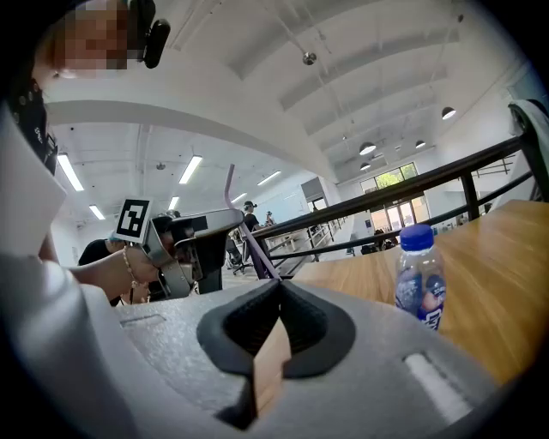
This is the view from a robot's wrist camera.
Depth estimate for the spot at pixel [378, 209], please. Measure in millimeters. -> 5930
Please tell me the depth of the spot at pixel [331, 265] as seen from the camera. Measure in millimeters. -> 574
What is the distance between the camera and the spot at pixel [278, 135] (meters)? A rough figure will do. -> 2.14
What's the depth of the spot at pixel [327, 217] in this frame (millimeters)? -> 712
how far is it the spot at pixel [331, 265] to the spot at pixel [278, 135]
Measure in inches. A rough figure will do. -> 91
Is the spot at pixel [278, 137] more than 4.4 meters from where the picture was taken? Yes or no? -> No
